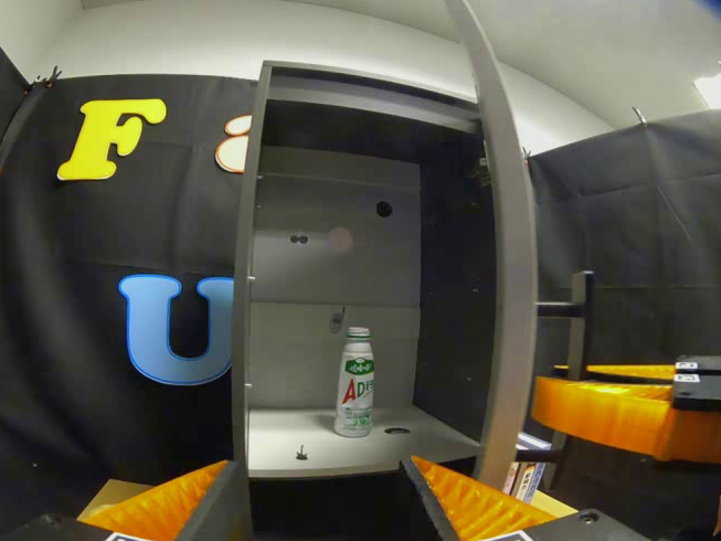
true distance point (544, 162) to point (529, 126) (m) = 0.202
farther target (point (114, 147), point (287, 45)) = point (287, 45)
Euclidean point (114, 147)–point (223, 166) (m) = 0.338
